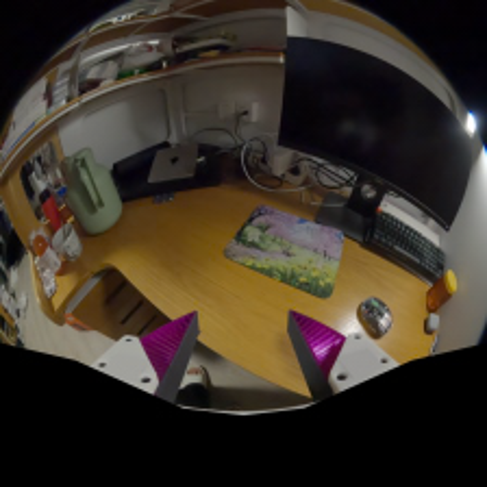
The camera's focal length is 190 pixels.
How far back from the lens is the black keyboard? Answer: 40.5 cm.
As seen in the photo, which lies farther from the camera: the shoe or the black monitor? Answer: The shoe.
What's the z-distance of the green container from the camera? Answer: 34.1 cm.
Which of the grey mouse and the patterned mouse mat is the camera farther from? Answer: The patterned mouse mat.
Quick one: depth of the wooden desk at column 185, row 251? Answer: 45.2 cm.
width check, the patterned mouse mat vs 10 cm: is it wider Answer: Yes.
